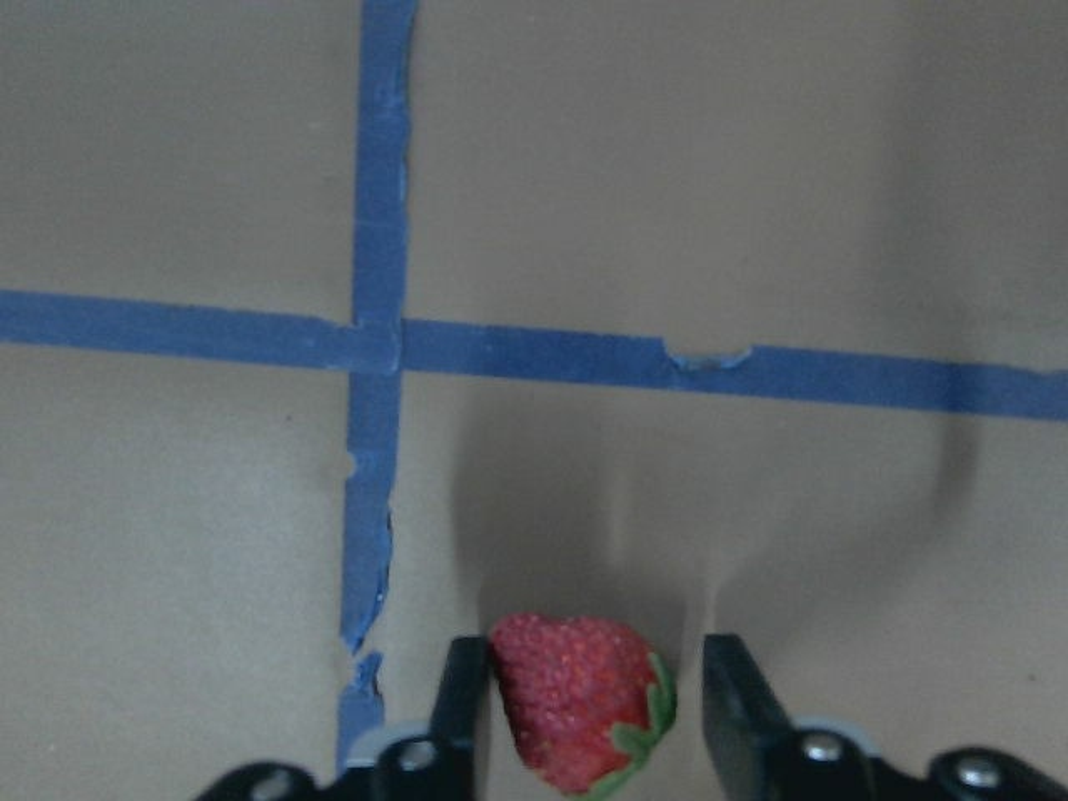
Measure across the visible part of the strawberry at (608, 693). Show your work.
Real span: about 3.0 cm
Opposite edges: (507, 718), (671, 679)
Span in pixels = sqrt((671 - 507)^2 + (718 - 679)^2) = 169 px
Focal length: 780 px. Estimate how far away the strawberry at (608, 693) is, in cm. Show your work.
Depth = focal length * real span / span in pixels = 780 * 3.0 / 169 = 13.8 cm
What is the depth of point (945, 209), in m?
0.14
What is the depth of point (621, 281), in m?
0.14
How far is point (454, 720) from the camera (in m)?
0.12
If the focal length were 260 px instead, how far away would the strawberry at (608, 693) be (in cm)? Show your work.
Depth = focal length * real span / span in pixels = 260 * 3.0 / 169 = 4.6 cm
